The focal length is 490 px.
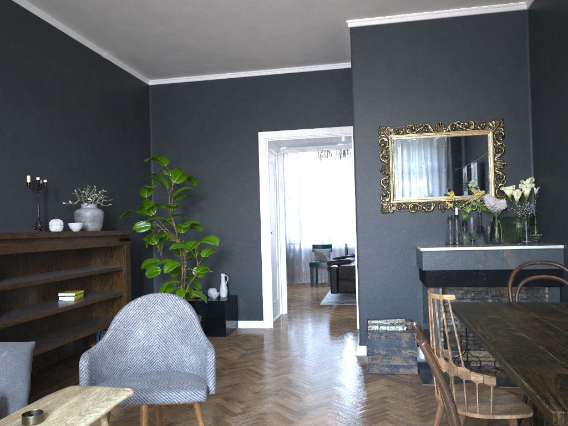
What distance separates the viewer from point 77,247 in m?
3.78

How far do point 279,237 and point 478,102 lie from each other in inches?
125

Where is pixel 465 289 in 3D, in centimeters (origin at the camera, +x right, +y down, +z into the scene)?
(155, 58, 420)

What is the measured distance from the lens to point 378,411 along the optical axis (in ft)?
9.99

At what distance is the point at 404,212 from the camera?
4345mm

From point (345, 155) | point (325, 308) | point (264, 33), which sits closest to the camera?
point (264, 33)

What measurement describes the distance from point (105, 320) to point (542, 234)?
3.78 meters

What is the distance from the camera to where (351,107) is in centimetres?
557

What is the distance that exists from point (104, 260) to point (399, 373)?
9.20 ft

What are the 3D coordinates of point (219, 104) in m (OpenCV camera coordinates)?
(-0.76, -1.38, 5.86)

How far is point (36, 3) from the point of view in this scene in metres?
3.92

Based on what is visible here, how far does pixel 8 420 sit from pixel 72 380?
2.22 metres

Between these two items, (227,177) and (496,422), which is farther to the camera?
(227,177)

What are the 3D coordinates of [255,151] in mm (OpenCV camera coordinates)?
(-335, -811, 5770)

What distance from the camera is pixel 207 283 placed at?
5862mm

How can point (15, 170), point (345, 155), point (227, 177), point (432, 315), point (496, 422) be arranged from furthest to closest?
point (345, 155) > point (227, 177) > point (15, 170) > point (496, 422) > point (432, 315)

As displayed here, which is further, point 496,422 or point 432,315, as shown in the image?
point 496,422

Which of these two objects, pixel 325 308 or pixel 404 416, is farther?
pixel 325 308

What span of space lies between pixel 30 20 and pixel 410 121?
326 cm

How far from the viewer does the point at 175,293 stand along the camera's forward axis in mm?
5938

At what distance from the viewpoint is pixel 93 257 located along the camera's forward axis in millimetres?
4608

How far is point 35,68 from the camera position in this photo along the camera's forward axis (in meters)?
4.00

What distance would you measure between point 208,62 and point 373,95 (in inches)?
80.1
